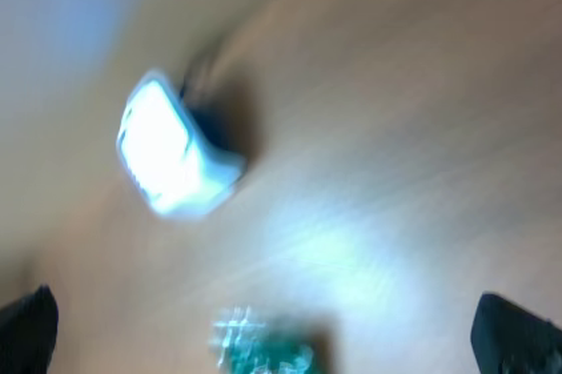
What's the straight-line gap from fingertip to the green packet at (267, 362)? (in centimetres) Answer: Roughly 37.0 cm
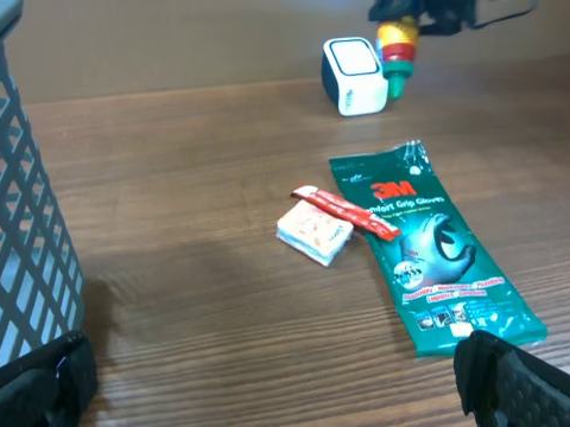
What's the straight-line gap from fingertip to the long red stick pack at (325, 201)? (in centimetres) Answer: Roughly 39.8 cm
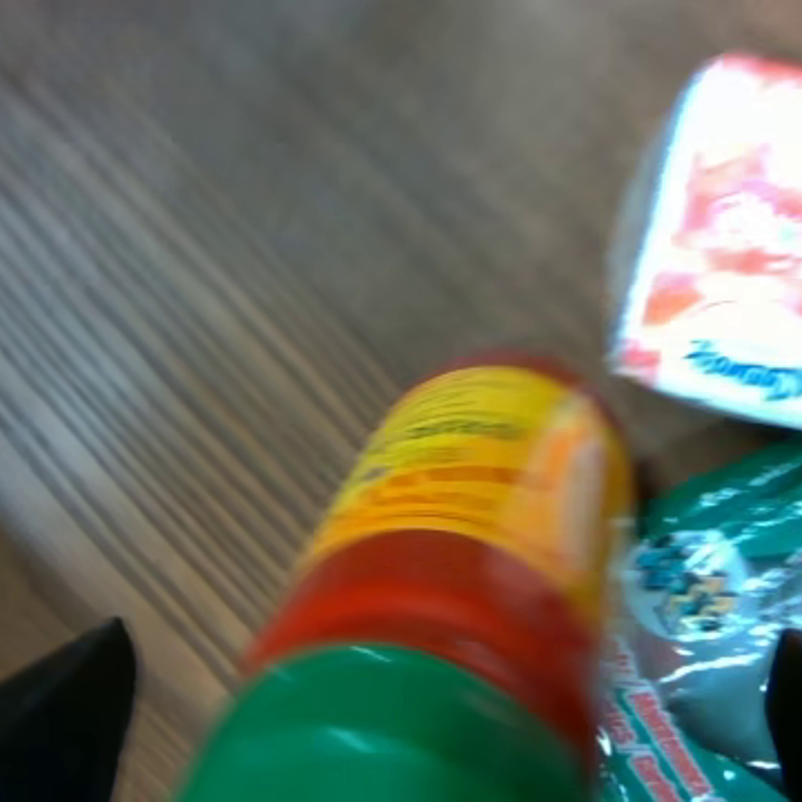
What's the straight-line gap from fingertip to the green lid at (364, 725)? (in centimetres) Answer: Roughly 3.5 cm
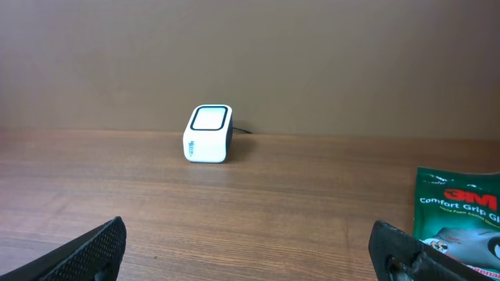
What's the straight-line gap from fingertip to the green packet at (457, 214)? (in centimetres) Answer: Roughly 37.3 cm
